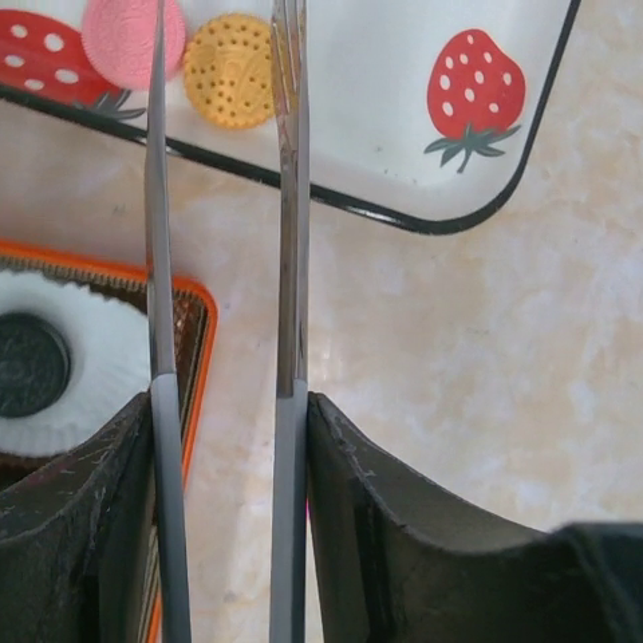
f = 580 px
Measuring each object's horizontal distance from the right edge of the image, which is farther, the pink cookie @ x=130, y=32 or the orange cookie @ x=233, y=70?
the pink cookie
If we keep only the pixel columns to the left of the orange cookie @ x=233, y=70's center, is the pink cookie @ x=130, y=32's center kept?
yes
